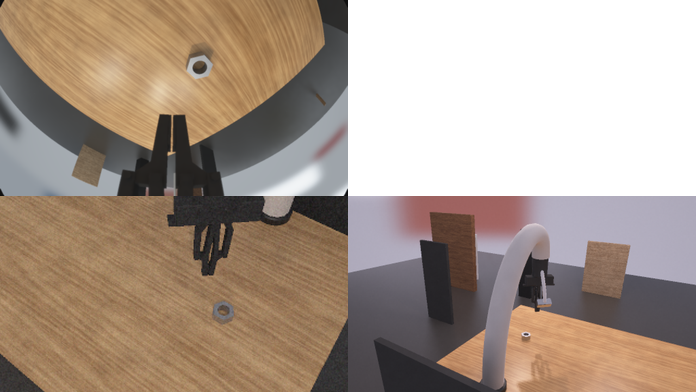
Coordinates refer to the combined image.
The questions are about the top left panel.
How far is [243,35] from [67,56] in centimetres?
35.1

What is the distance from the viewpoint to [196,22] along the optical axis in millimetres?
159

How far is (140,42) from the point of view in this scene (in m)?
0.180

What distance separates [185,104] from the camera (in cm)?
26.4

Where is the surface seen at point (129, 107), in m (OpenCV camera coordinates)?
(-0.103, 0.021, 0.270)

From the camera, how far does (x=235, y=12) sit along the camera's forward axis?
0.144m

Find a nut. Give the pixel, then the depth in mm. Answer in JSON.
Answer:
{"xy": [199, 71], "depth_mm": 203}

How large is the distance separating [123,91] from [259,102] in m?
0.330

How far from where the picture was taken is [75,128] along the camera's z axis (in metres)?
1.714

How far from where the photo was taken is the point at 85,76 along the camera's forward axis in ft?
0.711

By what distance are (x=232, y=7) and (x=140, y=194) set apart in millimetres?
2539

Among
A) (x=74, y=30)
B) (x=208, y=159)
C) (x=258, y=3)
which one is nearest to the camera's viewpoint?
(x=258, y=3)

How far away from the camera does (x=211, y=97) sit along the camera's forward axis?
252 millimetres

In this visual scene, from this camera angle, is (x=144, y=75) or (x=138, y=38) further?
(x=144, y=75)

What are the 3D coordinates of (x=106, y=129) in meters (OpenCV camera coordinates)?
(-1.049, 0.485, 1.647)

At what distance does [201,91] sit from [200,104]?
0.118ft

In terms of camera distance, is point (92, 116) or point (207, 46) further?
point (92, 116)

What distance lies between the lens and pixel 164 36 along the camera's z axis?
17.5 centimetres
